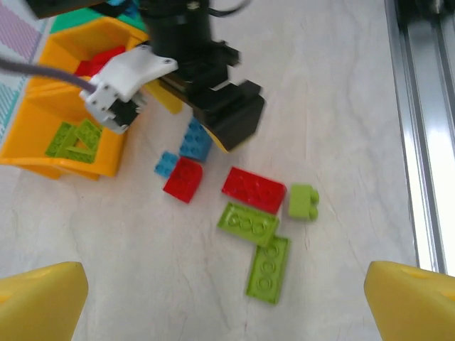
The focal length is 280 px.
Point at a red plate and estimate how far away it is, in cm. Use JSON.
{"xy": [254, 190], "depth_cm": 29.7}
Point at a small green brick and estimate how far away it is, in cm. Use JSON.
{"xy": [303, 202], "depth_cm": 26.2}
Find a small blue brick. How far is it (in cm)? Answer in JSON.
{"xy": [166, 163], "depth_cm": 35.7}
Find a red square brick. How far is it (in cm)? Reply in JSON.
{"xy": [183, 179], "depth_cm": 33.6}
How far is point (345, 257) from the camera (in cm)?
26.1
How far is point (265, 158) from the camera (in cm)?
32.7
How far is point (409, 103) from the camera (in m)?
0.287
